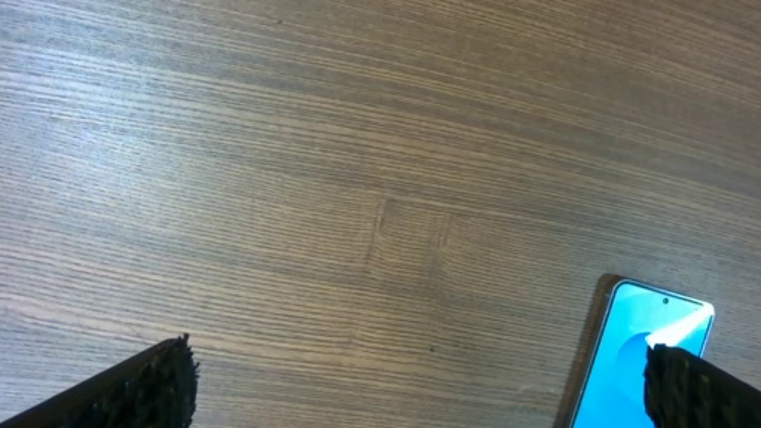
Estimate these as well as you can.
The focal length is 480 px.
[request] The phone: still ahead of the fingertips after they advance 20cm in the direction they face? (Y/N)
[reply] N.
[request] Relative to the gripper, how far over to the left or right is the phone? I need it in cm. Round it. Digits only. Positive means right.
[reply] 13
